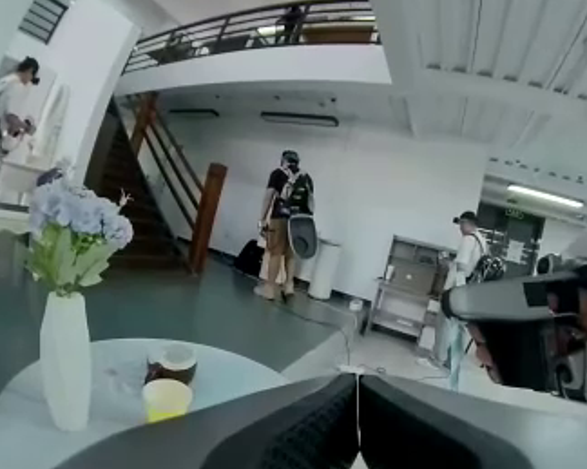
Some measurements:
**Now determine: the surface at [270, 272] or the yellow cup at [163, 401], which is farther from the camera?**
surface at [270, 272]

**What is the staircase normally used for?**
It is used for walking between floors.

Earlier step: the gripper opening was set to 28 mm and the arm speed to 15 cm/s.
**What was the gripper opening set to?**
28 mm

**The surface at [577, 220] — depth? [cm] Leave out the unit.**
327

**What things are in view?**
Table, vase of flowers, cups, stairs, people, shelf

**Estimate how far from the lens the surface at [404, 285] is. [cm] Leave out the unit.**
309

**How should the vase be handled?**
Grip its body gently and keep it upright so it doesn't tip over.

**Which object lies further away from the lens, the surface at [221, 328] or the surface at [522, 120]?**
surface at [522, 120]

